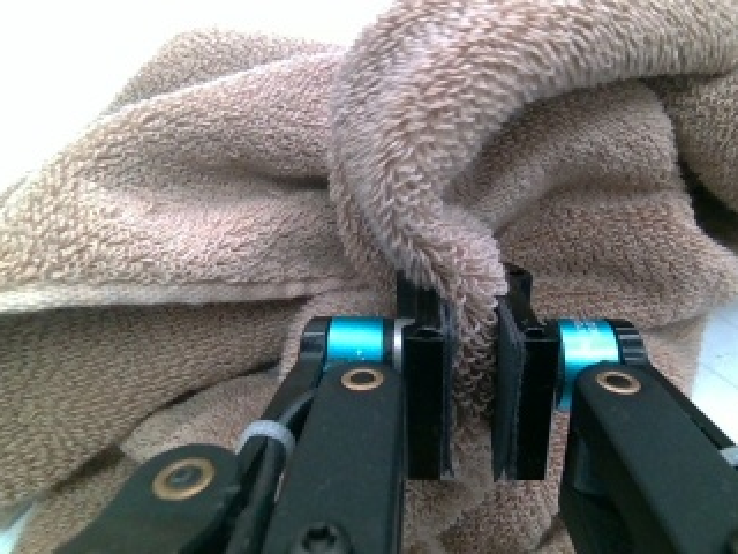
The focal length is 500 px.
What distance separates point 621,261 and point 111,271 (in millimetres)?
116

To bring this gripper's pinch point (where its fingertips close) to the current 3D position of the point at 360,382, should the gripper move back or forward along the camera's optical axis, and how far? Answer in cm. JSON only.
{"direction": "back", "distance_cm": 3.9}

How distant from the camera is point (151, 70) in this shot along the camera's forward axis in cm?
14.7

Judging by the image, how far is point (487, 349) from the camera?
0.292 ft

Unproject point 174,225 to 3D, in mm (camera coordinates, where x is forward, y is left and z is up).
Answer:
(109, 41, 11)

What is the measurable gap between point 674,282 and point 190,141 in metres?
0.121

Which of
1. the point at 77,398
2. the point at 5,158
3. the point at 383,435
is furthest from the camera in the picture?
the point at 5,158

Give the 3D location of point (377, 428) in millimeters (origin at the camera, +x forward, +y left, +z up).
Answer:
(62, -1, -19)

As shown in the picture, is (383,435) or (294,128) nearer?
(383,435)

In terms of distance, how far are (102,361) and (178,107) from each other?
0.058 metres

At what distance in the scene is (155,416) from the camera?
124mm

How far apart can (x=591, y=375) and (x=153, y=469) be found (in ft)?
0.193

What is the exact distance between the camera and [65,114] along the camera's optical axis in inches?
9.96

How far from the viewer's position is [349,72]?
9.0 centimetres

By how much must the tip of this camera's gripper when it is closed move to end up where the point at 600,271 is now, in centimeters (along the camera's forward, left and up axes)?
(0.8, -3.9, 0.9)

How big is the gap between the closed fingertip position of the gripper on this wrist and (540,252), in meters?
0.032

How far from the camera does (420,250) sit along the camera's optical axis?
87mm

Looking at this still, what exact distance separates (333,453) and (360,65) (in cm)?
6.5

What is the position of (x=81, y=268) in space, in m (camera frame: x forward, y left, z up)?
(0.096, 0.052, 0.001)

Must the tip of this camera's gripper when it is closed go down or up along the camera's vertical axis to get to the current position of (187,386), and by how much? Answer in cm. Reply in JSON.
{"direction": "down", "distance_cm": 1.9}

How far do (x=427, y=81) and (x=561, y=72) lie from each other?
0.94 inches

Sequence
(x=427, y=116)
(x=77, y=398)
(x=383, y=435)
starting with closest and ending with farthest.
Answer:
1. (x=383, y=435)
2. (x=427, y=116)
3. (x=77, y=398)

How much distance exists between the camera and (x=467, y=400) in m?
0.090

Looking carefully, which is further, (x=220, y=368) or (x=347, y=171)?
(x=220, y=368)

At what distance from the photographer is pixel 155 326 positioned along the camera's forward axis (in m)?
0.117

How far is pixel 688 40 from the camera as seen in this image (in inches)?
3.45

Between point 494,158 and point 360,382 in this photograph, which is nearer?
point 360,382
